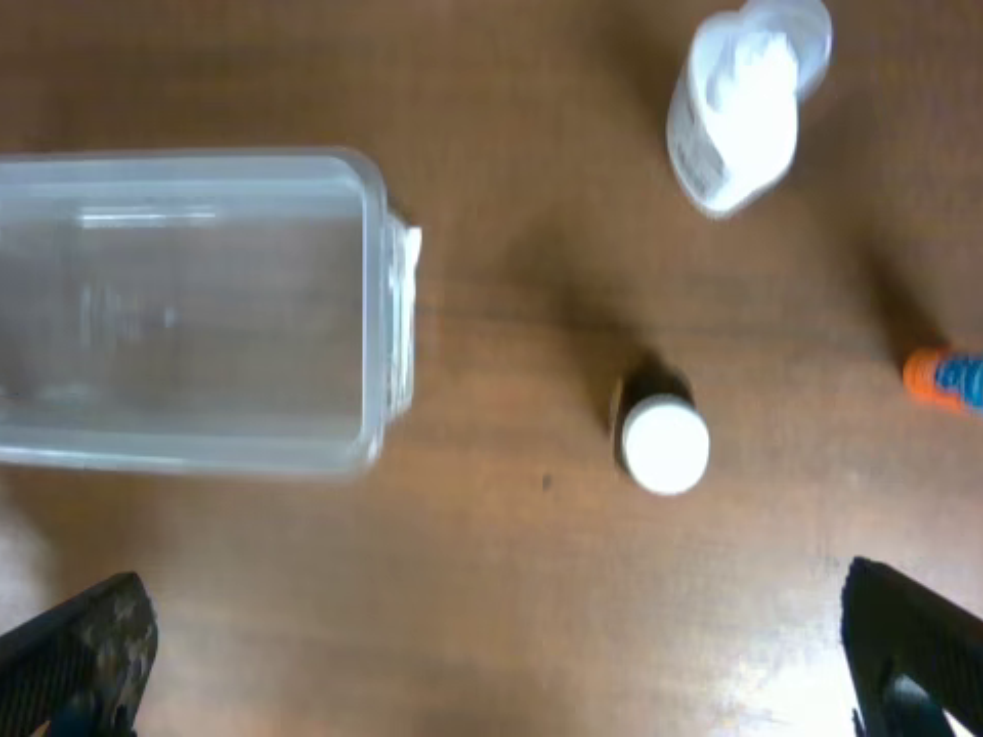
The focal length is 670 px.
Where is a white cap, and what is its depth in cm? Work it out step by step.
Location: (666, 430)
Endpoints: (665, 396), (665, 494)
Span in pixels = 494 - 396 = 98 px
Physical span ~ 3.6 cm
Distance = focal length * physical span / span in pixels = 670 * 3.6 / 98 = 24.6 cm
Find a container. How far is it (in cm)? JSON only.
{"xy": [134, 314], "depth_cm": 39.8}
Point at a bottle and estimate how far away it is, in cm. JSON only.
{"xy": [760, 48], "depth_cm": 21.6}
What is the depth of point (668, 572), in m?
0.355
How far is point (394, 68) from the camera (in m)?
0.361
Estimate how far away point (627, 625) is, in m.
0.361
